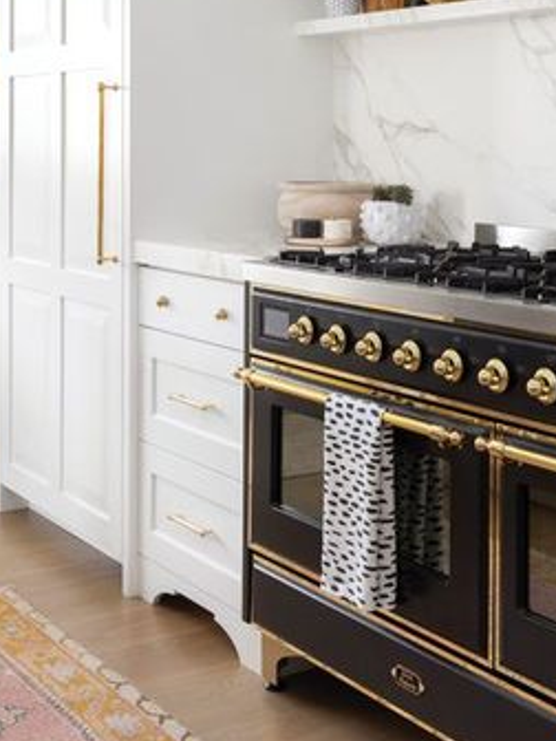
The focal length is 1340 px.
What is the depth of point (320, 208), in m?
3.191
